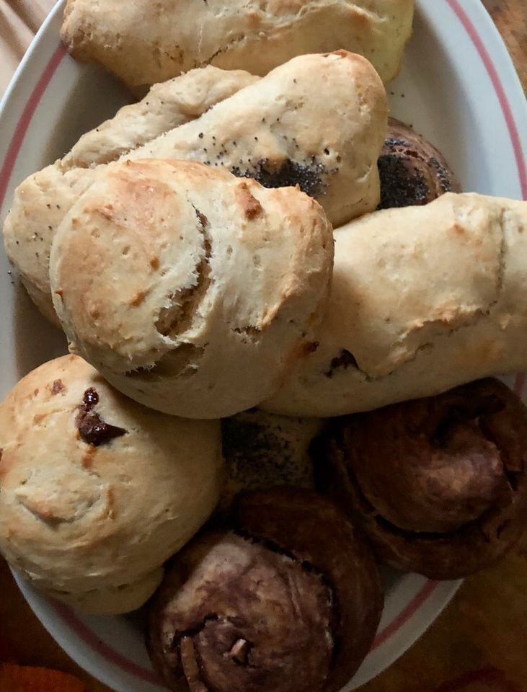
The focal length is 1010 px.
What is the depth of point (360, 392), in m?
0.305
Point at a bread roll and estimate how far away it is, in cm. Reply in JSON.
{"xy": [190, 285], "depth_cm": 25.9}
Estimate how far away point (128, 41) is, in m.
0.321
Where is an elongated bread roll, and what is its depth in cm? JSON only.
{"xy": [237, 138], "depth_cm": 30.1}
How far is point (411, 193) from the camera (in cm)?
33.0
